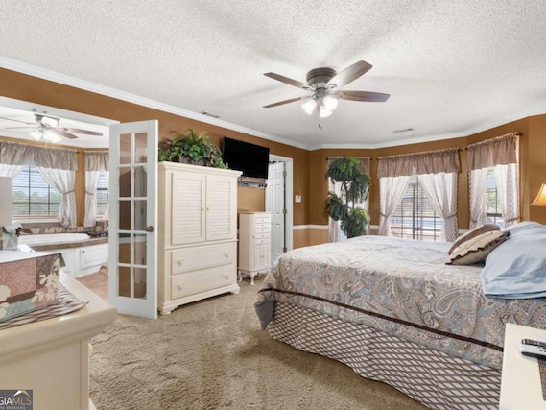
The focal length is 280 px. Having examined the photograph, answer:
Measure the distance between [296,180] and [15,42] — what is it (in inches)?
168

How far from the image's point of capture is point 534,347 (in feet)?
2.63

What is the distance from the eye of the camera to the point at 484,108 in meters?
3.51

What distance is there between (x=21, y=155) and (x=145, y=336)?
5409 mm

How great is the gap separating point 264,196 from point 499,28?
4.01m

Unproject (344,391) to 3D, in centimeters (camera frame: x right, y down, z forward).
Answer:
(45, 118, 176)

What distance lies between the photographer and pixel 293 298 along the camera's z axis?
2261 mm

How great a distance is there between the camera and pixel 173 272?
314 cm

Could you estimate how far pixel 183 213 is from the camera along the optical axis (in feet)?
10.7

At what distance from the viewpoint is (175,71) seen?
8.88 feet

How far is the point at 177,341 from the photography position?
2.43 metres

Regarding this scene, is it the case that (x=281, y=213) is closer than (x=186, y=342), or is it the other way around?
(x=186, y=342)

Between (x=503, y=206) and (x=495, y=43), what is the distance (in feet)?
9.13

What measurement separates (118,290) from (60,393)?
8.61 ft

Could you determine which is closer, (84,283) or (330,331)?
(330,331)

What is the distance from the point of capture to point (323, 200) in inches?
224

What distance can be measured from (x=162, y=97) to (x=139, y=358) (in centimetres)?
276

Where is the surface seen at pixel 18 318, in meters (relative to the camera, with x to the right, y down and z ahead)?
(-0.63, 0.28, 0.71)

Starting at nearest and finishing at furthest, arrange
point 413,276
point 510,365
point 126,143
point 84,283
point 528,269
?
point 510,365, point 528,269, point 413,276, point 126,143, point 84,283

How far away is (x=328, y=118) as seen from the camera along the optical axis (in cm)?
409

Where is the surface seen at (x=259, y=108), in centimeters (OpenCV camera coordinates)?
(-17, -128, 367)

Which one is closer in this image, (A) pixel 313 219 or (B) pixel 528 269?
(B) pixel 528 269

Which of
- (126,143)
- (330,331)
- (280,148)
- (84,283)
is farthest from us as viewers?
(280,148)
